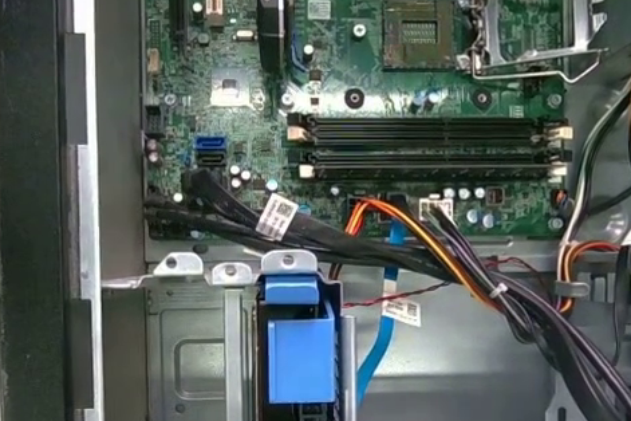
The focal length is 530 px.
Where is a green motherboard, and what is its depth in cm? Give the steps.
Location: (377, 34)
Opposite edges: (146, 92), (563, 92)
Size in pixels = 563 − 146 = 417 px
True size ≈ 24.4 cm
Distance = focal length × true size ÷ size in pixels = 530 × 24.4 ÷ 417 = 31.0 cm
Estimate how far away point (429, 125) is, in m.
0.30
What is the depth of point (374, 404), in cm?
33.1
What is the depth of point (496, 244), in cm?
32.0
